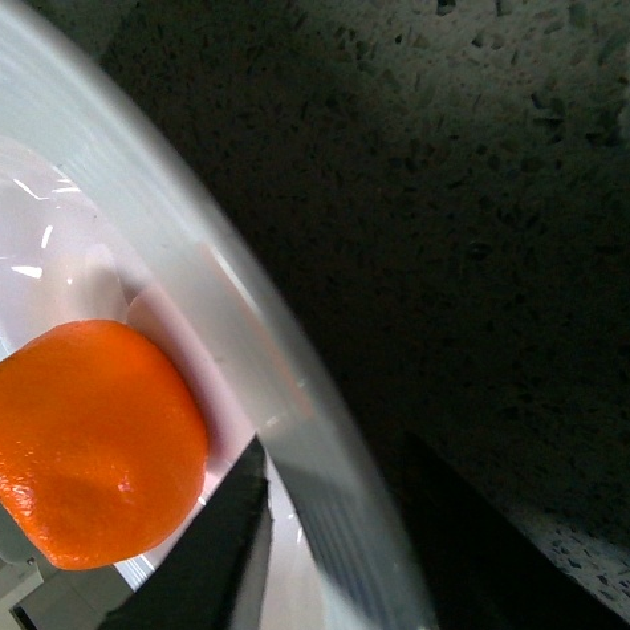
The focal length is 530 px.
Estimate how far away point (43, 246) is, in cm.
16.4
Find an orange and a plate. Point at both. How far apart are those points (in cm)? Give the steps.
Orange: pixel (82, 430), depth: about 13.0 cm
Plate: pixel (59, 211), depth: about 15.0 cm
Gap in the image plane: about 6.0 cm
Depth gap = 15.0 - 13.0 = 2.0 cm
Distance = sqrt(gap in the image plane^2 + depth gap^2) = sqrt(6.0^2 + 2.0^2) = 6.3 cm
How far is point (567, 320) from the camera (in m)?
0.076
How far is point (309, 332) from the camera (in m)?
0.119
